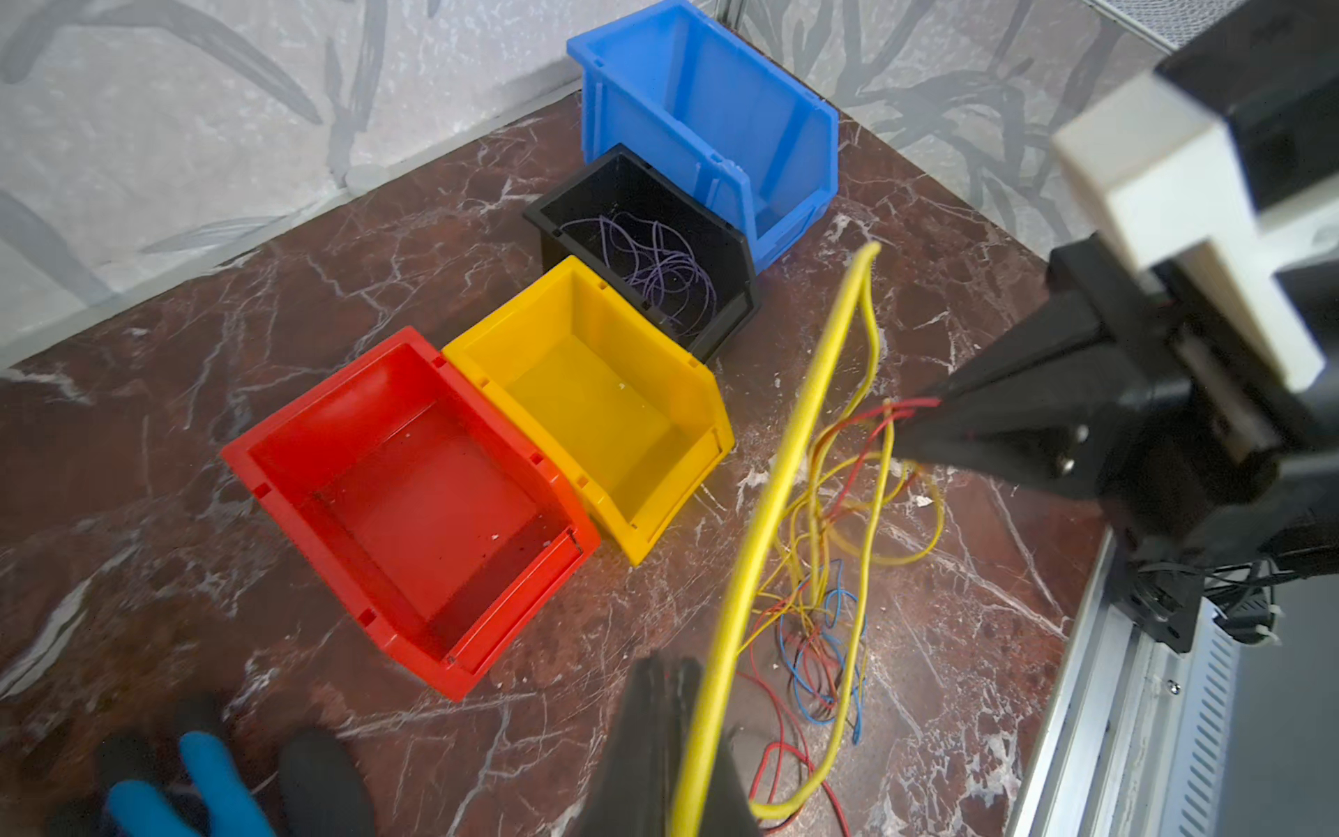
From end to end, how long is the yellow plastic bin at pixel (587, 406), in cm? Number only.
18.1
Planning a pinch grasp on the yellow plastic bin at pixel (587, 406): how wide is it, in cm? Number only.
11.8
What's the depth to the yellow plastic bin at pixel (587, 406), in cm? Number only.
39.2
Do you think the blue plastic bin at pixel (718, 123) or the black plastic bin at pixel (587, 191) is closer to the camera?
black plastic bin
